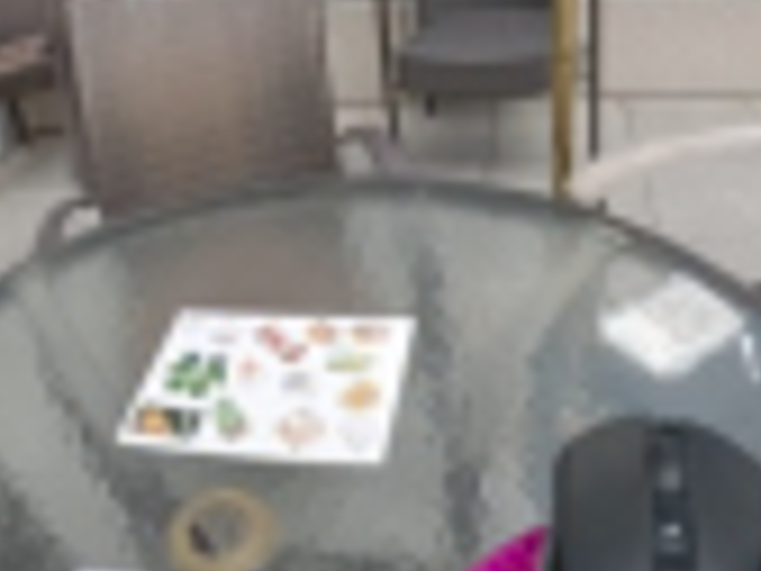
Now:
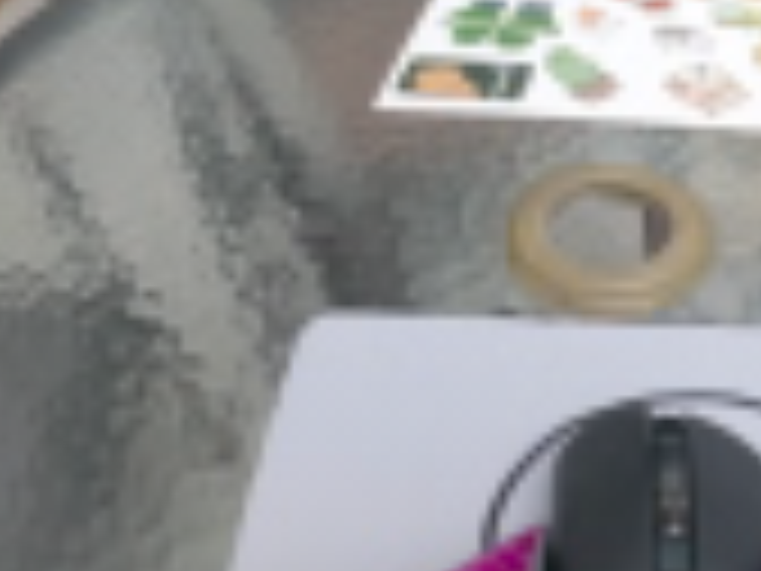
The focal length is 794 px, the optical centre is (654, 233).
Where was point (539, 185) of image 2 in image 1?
[188, 503]
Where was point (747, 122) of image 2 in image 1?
[314, 455]
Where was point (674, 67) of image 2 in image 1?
[286, 411]
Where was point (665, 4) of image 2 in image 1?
[299, 354]
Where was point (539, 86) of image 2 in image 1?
[204, 427]
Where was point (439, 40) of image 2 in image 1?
[159, 388]
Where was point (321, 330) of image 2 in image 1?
out of view
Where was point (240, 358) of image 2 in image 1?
out of view
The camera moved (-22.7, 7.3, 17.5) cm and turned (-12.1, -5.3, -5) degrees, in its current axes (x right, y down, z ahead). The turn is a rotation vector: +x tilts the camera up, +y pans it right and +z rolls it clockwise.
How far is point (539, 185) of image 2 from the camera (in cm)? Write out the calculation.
Same point in image 1: (188, 503)
Lens distortion: too large to triangulate
Estimated depth ≈ 31.1 cm
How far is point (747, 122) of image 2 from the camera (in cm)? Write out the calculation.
Same point in image 1: (314, 455)
Lens distortion: too large to triangulate
Estimated depth ≈ 34.9 cm
